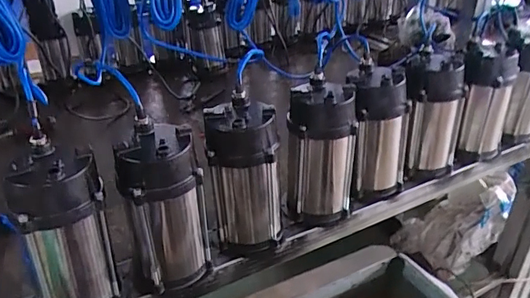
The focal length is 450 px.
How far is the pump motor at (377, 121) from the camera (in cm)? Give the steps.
Endpoints: (369, 58), (377, 198)
True size ≈ 28.6 cm
Size in pixels = √((377 − 369)² + (198 − 58)²) = 140 px
Depth = focal length × true size / size in pixels = 450 × 28.6 / 140 = 91.9 cm
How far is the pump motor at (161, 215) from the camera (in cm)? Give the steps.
Endpoints: (148, 117), (179, 288)
True size ≈ 27.5 cm
Size in pixels = √((179 − 148)² + (288 − 117)²) = 174 px
Depth = focal length × true size / size in pixels = 450 × 27.5 / 174 = 71.1 cm
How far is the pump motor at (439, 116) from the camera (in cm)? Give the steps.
Endpoints: (435, 52), (434, 177)
True size ≈ 26.6 cm
Size in pixels = √((435 − 434)² + (177 − 52)²) = 125 px
Depth = focal length × true size / size in pixels = 450 × 26.6 / 125 = 95.8 cm
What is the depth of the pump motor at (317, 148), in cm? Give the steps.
Endpoints: (321, 70), (321, 224)
True size ≈ 29.3 cm
Size in pixels = 224 − 70 = 154 px
Depth = focal length × true size / size in pixels = 450 × 29.3 / 154 = 85.6 cm
